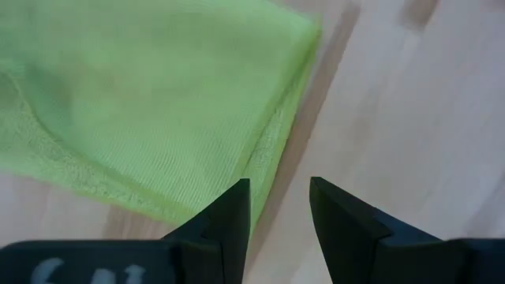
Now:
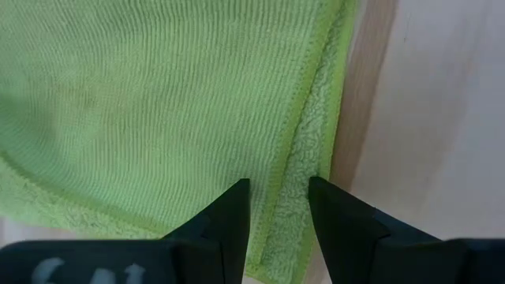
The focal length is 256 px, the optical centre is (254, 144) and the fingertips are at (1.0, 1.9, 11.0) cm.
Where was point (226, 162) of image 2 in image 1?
[208, 148]
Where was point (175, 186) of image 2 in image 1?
[165, 160]
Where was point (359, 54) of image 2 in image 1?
[311, 92]
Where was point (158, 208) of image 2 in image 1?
[148, 175]
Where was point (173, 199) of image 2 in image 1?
[161, 170]
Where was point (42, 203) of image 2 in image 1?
[45, 158]
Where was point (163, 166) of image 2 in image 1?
[159, 144]
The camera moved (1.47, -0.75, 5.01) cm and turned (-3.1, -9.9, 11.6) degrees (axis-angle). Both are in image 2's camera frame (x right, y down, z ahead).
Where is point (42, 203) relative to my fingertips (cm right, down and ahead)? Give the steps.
Match in image 1: (45, 158)
Lens distortion: small
Without the rotation = (45, 158) rotated by (3.1, 9.9, -11.6) degrees = (115, 176)
Shift in x = 115 - 42 = 73 px
Pixels from centre = 115 - 254 = -139 px
Depth = (focal length · move right - pixels from centre · move ahead) / shift = (256 · 1.47 - (-139) · 5.01) / 73 = (376.32 - (-696.39)) / 73 = 1072.71 / 73 = 14.7 cm
Right of the camera ≈ -12.4 cm
Down from the camera ≈ 3.4 cm
From the fingertips = (right, down, depth) - fingertips = (-12.4, 3.4, 14.7) - (1.0, 1.9, 11.0) = (-13.4, 1.5, 3.7) cm
Between the fingers? no
